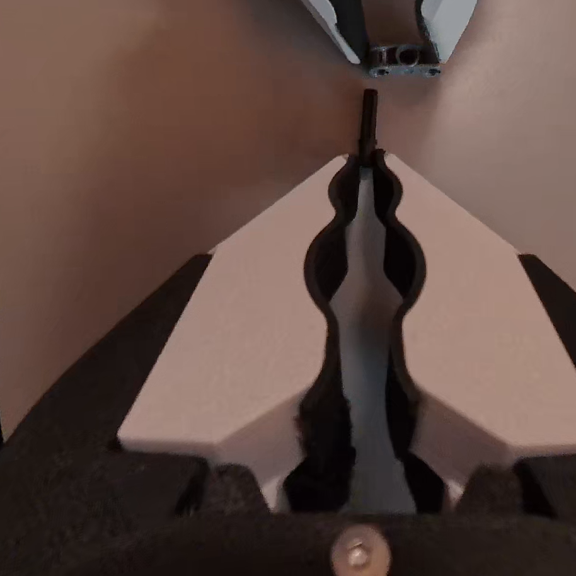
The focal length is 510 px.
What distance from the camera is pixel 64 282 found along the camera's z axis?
16.3 cm

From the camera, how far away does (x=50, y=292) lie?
0.536ft

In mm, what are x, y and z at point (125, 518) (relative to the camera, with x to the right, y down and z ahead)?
(-17, 24, 64)

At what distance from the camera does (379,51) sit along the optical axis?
0.468 ft

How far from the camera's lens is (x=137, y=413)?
0.243 feet

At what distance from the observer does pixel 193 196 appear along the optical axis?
158mm

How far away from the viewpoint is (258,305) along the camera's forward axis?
0.283 feet

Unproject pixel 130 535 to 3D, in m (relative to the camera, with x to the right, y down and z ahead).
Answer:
(-0.016, 0.025, 0.063)

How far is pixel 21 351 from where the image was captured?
16.4cm

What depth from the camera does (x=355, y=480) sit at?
5.95 inches

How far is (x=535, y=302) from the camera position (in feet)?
0.262

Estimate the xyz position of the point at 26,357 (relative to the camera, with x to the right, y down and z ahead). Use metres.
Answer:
(-0.072, 0.017, 0.164)
